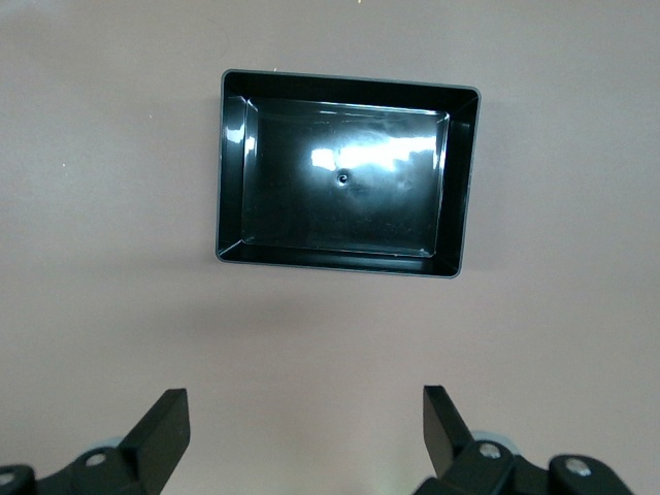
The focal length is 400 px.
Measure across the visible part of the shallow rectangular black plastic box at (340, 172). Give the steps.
True size ≈ 33.1 cm
Edge pixels: (219, 164), (468, 182)
Size in pixels = √((468 - 219)² + (182 - 164)²) = 250 px
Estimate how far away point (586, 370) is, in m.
0.635
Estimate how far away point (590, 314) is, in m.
0.621
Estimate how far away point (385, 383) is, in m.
0.644
